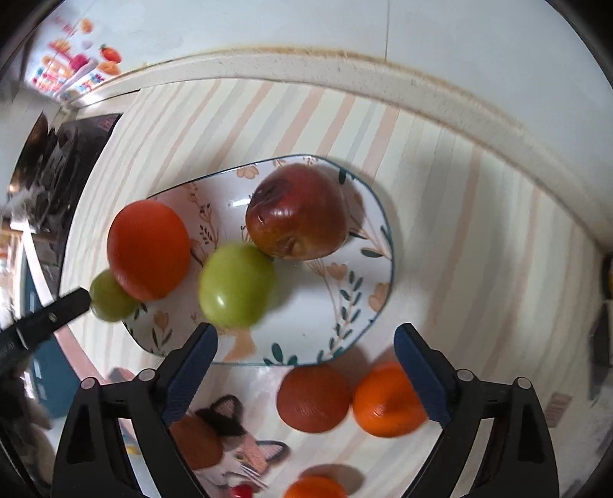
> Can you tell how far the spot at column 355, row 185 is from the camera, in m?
0.162 m
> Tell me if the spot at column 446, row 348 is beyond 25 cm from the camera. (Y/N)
N
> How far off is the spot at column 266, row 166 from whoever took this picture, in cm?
17.9 cm
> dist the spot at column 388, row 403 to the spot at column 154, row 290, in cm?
18.6 cm
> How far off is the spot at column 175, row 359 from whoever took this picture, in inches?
3.0 in
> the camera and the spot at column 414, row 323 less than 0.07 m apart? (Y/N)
N
